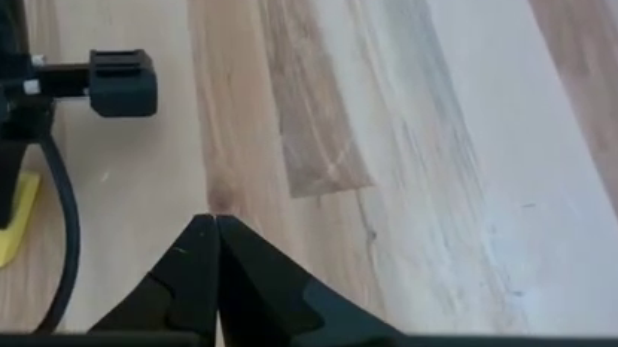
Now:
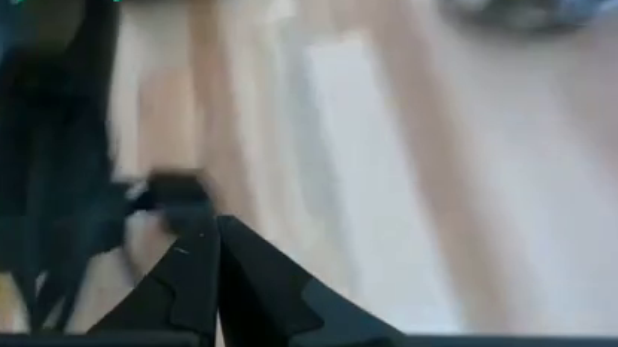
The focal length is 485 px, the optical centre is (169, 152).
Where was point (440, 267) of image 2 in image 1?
[581, 128]
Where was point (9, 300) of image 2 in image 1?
[57, 199]
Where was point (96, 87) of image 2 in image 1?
moved
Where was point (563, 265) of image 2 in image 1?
out of view
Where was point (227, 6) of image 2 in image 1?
out of view
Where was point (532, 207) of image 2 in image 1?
out of view
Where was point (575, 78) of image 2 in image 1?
out of view
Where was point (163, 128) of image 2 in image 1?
out of view
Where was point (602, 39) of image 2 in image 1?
out of view
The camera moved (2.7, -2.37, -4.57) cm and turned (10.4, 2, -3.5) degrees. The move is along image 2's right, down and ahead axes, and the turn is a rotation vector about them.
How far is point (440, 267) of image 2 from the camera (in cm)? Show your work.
In image 1: (581, 128)
Lens distortion: small
With the camera's turn undone = (581, 128) rotated by (-10.4, -2, 3.5) degrees = (555, 240)
Shift in x = 555 - 440 = 115 px
Pixels from centre = 555 - 169 = 386 px
Depth = (focal length * move right - pixels from centre * move ahead) / shift = (485 * 2.7 - 386 * (-4.57)) / 115 = (1309.5 - (-1764.02)) / 115 = 3073.52 / 115 = 26.7 cm
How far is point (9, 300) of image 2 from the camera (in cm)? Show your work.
In image 1: (57, 199)
Lens distortion: small
With the camera's turn undone = (57, 199) rotated by (-10.4, -2, 3.5) degrees = (29, 283)
Shift in x = 29 - 9 = 20 px
Pixels from centre = 29 - 169 = -140 px
Depth = (focal length * move right - pixels from centre * move ahead) / shift = (485 * 2.7 - (-140) * (-4.57)) / 20 = (1309.5 - 639.8) / 20 = 669.7 / 20 = 33.5 cm
